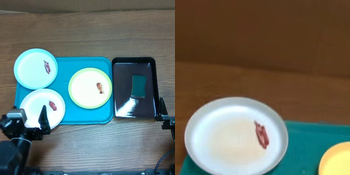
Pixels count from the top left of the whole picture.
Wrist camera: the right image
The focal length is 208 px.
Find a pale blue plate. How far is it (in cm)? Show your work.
Pixel: (227, 138)
Edge pixels: (184, 138), (287, 138)
Apparent size = 287 - 184 = 103 px
Physical size ≈ 18.1 cm
Distance from the camera = focal length * physical size / apparent size = 208 * 18.1 / 103 = 36.6 cm
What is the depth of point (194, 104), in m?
0.474
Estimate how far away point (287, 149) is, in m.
0.402
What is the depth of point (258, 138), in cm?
40.1
